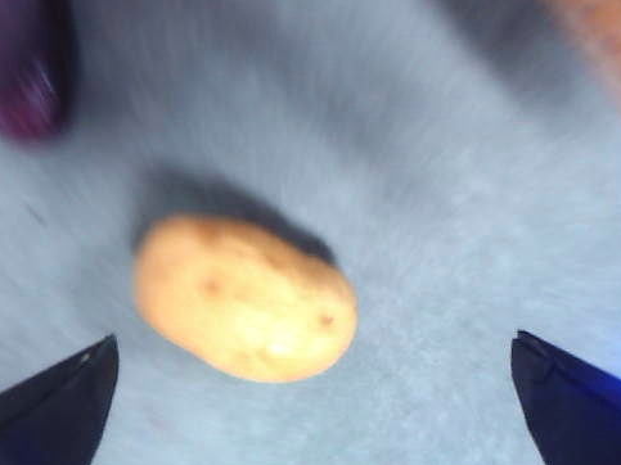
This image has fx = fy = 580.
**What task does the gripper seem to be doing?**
It seems to be reaching down with open jaws to pick up a potato.

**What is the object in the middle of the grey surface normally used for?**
Cooking and eating

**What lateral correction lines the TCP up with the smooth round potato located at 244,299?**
Left by 0.027 m.

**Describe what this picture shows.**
A yellowish potato lies on a grey surface between two dark gripper tips, with a blurry dark purple object at the upper left and part of something orange at the upper right.

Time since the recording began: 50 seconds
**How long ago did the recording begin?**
50 seconds

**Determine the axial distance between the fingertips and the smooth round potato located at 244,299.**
0.083 m.

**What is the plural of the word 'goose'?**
Geese

